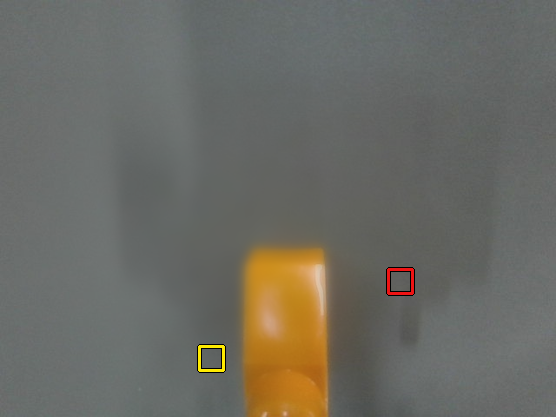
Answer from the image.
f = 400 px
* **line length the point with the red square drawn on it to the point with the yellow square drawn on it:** 93 mm.
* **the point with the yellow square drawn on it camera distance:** 187 mm.
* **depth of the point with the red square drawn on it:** 174 mm.
